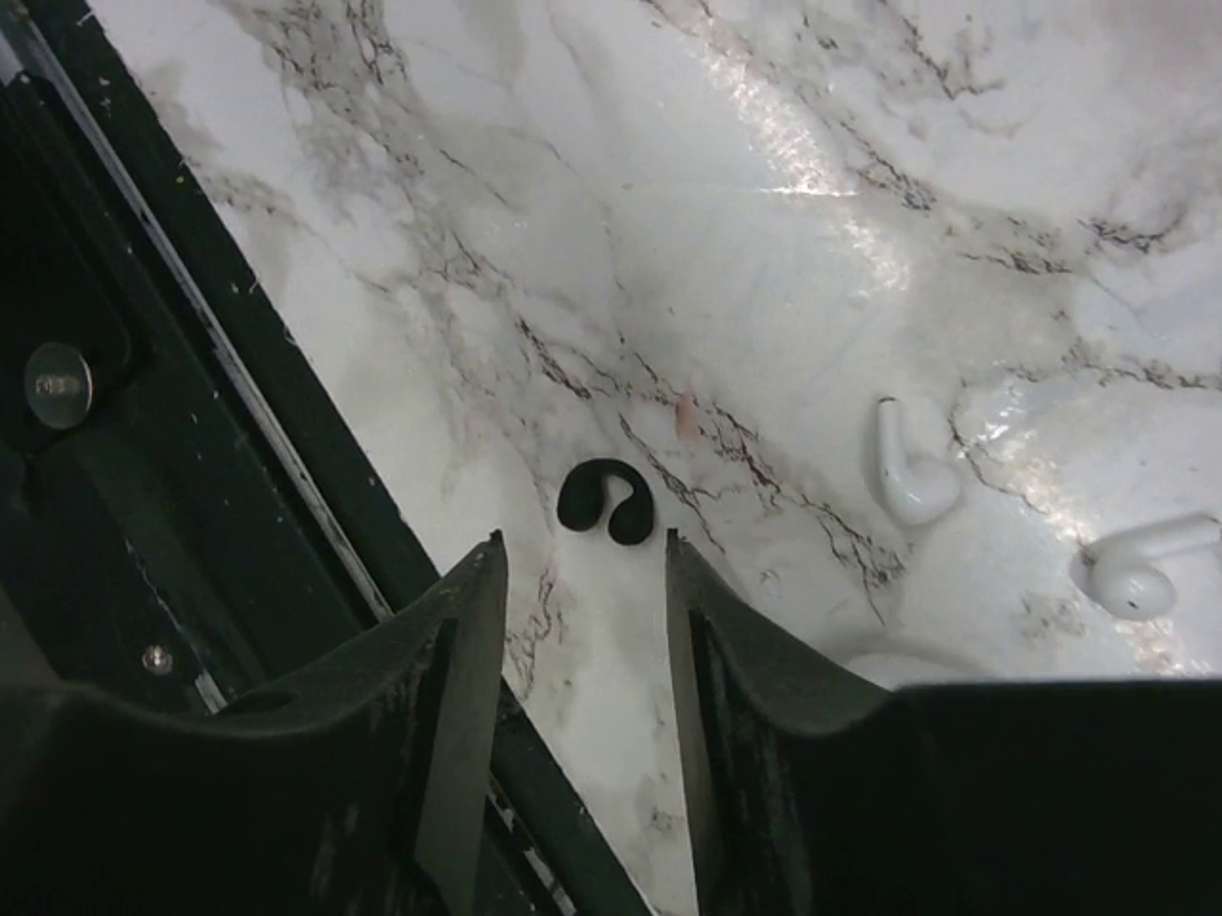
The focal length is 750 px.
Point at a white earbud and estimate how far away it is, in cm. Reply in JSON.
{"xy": [1131, 586], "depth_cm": 17.1}
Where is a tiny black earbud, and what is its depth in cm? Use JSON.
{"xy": [583, 495], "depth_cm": 20.8}
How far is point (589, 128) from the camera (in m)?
0.206
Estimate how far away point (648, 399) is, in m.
0.210
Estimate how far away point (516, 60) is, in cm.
21.0
